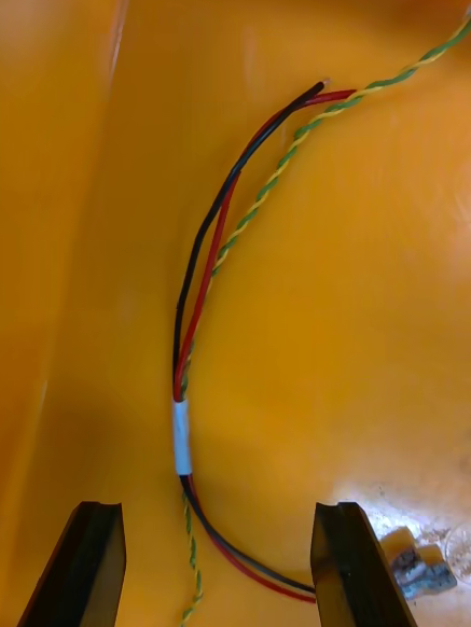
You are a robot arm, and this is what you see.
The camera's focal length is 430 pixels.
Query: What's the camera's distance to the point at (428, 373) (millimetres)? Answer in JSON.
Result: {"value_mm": 122}
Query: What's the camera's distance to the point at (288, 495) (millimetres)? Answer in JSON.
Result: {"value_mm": 133}
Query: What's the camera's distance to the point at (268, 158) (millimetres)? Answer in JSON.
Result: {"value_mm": 107}
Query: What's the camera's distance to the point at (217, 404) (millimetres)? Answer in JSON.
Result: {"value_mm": 125}
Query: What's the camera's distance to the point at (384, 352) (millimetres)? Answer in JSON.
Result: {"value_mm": 120}
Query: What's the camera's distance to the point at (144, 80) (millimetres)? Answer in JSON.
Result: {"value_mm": 102}
